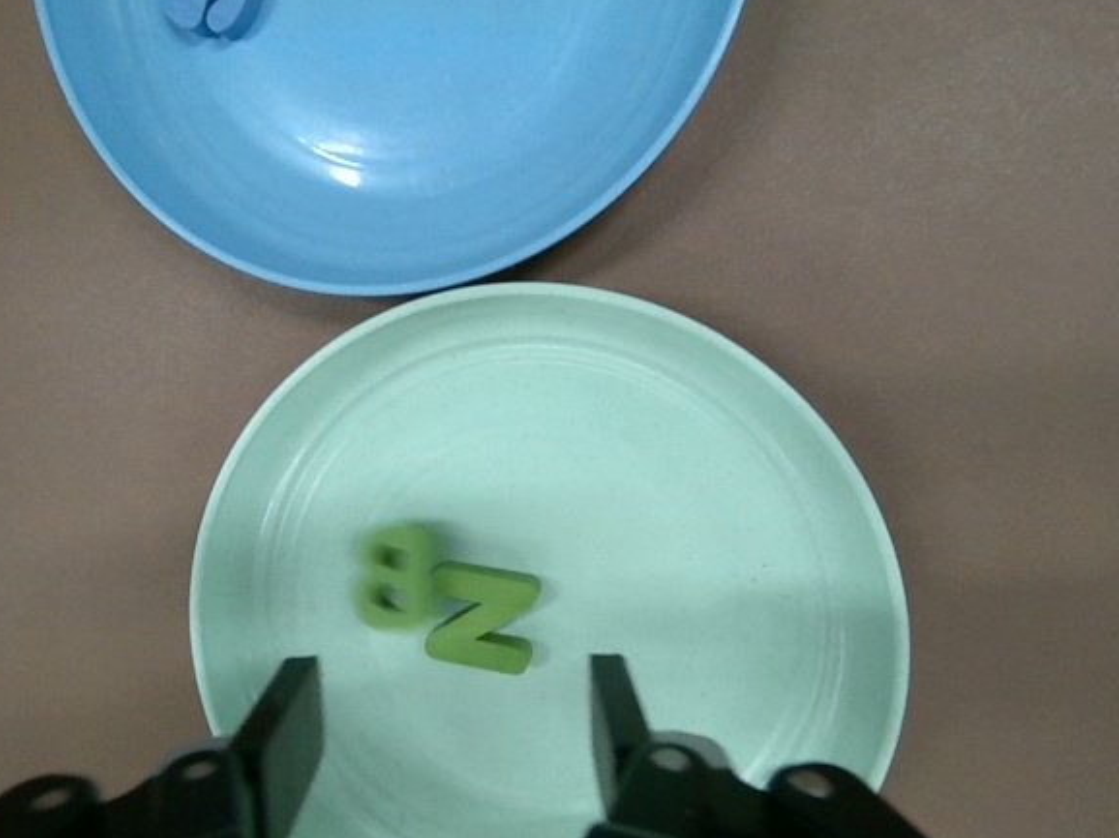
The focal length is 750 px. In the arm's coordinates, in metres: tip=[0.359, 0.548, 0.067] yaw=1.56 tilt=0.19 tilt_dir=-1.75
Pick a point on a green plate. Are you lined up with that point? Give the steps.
Green plate: at (587, 444)
Where the gripper would land: (502, 598)
Gap right in the image ~ 0.025 m
Gap up in the image ~ 0.046 m
Image right, in the arm's axes = (cos(yaw), sin(yaw)) = (cos(1.56), sin(1.56)) = (0.011, 1.000)
Image up, in the arm's axes = (-sin(yaw), cos(yaw)) = (-1.000, 0.011)
Move = gap right * image right + gap up * image up = 0.025 * (0.011, 1.000) + 0.046 * (-1.000, 0.011) = (-0.046, 0.026) m
New position = tip + move = (0.359, 0.548) + (-0.046, 0.026) = (0.313, 0.574) m
Distance to move = sqrt((-0.046)**2 + 0.026**2) = 0.053 m
Lined up (within 0.02 m)? 0.053 >= 0.02, so no
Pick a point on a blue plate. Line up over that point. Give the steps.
Blue plate: at (403, 119)
Where the gripper would land: (502, 598)
Gap right in the image ~ -0.030 m
Gap up in the image ~ 0.142 m
Image right, in the arm's axes = (cos(yaw), sin(yaw)) = (cos(1.56), sin(1.56)) = (0.011, 1.000)
Image up, in the arm's axes = (-sin(yaw), cos(yaw)) = (-1.000, 0.011)
Move = gap right * image right + gap up * image up = -0.030 * (0.011, 1.000) + 0.142 * (-1.000, 0.011) = (-0.142, -0.028) m
New position = tip + move = (0.359, 0.548) + (-0.142, -0.028) = (0.217, 0.520) m
Distance to move = sqrt((-0.142)**2 + (-0.028)**2) = 0.145 m
Lined up to begin with (within 0.02 m)? 0.145 >= 0.02, so no
